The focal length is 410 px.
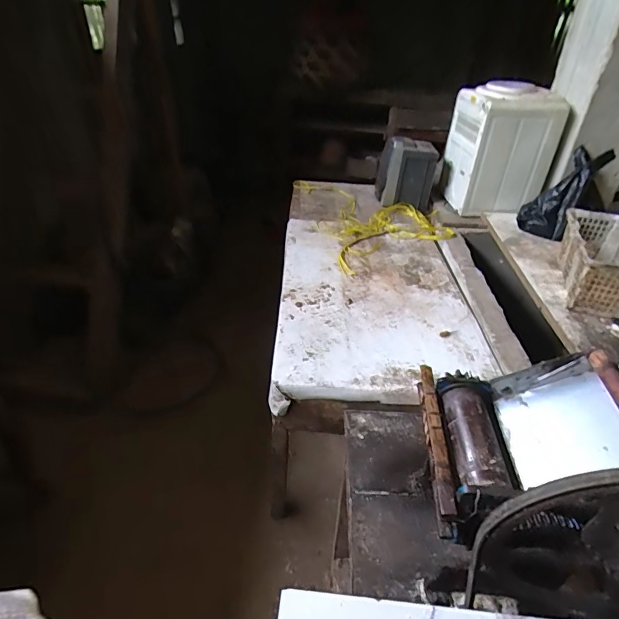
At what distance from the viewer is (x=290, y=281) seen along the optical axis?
125.8cm

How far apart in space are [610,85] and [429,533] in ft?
4.938

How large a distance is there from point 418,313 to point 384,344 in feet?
0.595

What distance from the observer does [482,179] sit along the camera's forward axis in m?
1.552

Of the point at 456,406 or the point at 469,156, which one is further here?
the point at 469,156

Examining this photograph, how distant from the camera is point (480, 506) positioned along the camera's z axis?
1.449ft

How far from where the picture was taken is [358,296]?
47.43 inches

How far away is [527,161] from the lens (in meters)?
1.500

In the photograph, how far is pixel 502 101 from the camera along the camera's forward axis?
1.407 metres

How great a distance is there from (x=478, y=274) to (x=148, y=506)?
4.283 feet

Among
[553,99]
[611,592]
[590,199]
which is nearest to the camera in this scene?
[611,592]

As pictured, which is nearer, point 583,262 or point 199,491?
point 583,262

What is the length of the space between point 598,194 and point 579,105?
35.0cm

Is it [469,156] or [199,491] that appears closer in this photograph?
[199,491]

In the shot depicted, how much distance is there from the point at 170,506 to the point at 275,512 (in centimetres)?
34.2

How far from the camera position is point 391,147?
1.693 metres

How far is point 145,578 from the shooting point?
3.895 feet

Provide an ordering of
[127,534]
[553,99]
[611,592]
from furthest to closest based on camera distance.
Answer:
1. [553,99]
2. [127,534]
3. [611,592]

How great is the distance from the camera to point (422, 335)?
3.490 feet

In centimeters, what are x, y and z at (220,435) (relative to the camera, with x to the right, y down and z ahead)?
(-32.4, 45.7, 148.3)

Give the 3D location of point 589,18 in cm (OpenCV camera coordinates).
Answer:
(94.2, -98.0, 137.2)

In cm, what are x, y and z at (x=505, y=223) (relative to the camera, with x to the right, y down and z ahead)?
(72.9, -31.9, 151.7)

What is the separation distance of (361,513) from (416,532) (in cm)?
9.0
